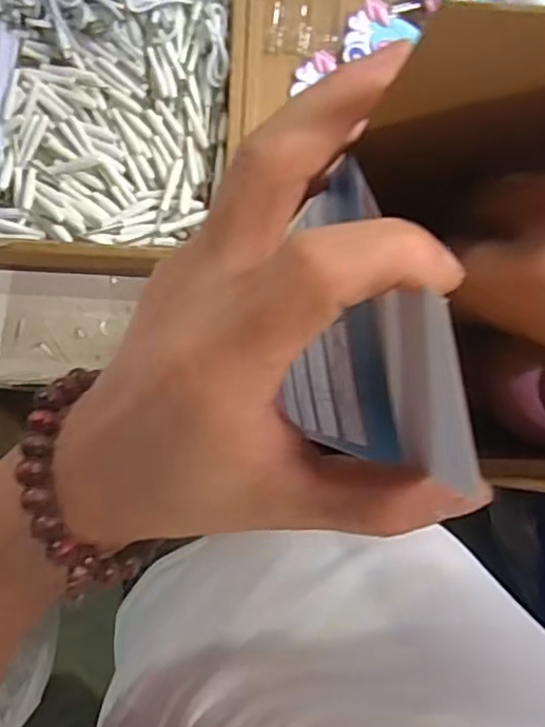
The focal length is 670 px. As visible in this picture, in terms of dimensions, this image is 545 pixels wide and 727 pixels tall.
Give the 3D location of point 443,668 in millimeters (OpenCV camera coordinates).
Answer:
(69, 122, 277)

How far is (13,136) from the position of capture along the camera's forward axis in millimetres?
579

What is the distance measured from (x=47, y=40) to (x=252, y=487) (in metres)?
0.573

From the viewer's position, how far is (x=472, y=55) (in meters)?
0.135

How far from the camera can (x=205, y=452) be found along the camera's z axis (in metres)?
0.164

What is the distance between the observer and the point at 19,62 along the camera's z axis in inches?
23.03

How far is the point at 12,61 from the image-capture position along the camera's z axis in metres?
0.578

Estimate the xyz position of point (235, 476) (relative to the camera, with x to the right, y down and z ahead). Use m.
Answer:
(-0.009, 0.028, 0.170)

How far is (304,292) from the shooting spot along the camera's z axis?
14.1 cm

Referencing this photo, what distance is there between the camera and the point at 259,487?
174mm

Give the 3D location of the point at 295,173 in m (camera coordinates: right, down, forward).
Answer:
(0.006, -0.046, 0.159)

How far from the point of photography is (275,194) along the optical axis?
159mm

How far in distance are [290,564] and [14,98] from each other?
0.469 metres

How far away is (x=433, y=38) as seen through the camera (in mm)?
134
